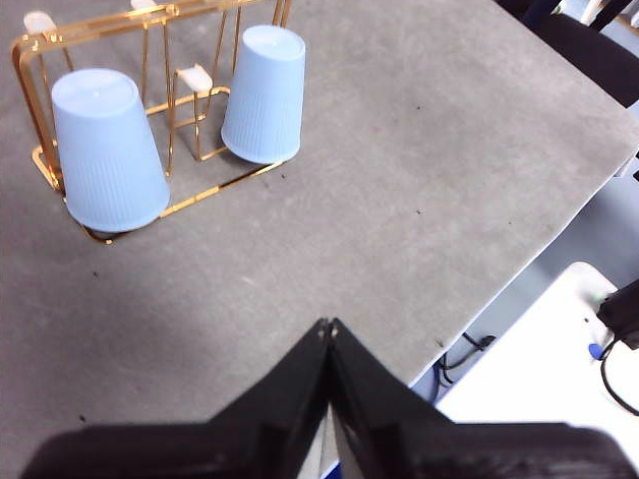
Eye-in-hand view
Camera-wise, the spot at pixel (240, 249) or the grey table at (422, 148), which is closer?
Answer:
The spot at pixel (240, 249) sits closer.
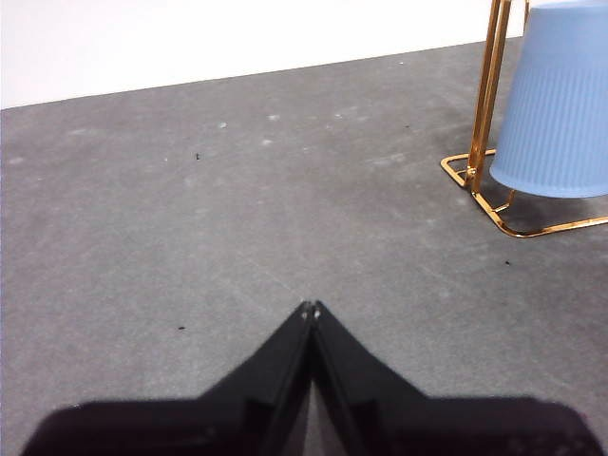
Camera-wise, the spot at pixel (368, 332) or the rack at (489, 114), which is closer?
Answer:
The spot at pixel (368, 332) sits closer.
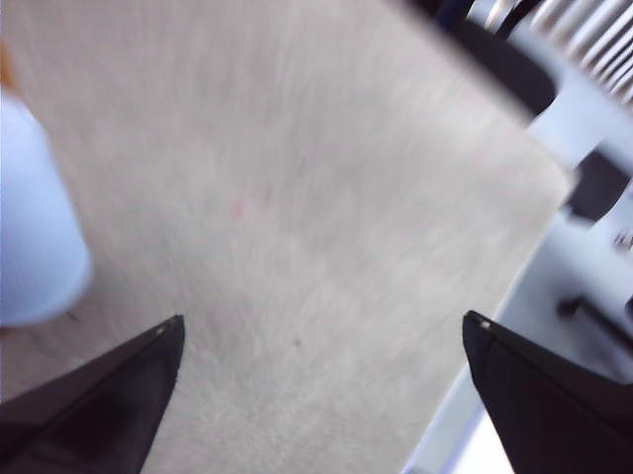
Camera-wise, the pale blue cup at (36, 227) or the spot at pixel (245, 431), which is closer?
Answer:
The pale blue cup at (36, 227) sits closer.
